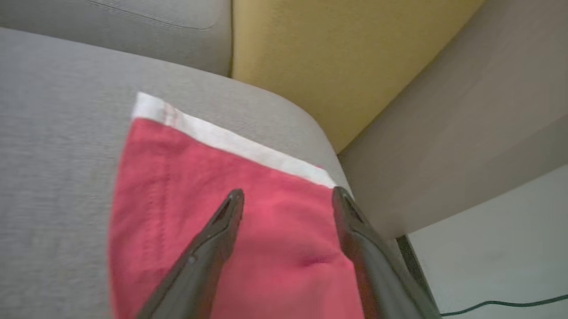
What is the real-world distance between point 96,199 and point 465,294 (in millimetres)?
770

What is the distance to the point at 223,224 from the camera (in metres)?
0.087

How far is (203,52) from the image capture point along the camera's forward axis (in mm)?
374

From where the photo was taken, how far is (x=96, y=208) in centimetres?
12.6

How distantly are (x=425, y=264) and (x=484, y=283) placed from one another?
14.1 cm

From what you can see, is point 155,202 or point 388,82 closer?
point 155,202

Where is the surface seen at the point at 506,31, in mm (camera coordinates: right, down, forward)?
(334, -220, 306)

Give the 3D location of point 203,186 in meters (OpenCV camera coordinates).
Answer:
(-0.062, 0.007, 0.168)

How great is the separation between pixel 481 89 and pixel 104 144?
19.24 inches

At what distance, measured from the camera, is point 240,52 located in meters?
0.386

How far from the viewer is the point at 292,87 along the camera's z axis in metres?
0.365

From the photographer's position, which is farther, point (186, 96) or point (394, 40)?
point (394, 40)

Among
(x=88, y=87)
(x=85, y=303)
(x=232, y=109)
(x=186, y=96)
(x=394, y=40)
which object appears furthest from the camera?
(x=394, y=40)

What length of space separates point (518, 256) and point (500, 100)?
1.257 ft

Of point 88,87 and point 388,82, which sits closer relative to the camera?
point 88,87

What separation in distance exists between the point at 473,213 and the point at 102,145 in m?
0.731

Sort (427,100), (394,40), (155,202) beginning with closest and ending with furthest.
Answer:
(155,202), (394,40), (427,100)

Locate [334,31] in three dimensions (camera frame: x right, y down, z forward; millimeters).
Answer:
(69, -201, 297)

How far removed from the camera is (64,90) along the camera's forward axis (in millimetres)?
162

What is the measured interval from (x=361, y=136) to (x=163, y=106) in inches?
18.24

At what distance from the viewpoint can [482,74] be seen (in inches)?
13.13

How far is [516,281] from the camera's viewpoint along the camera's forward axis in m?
0.458

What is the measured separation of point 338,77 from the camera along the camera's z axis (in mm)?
355
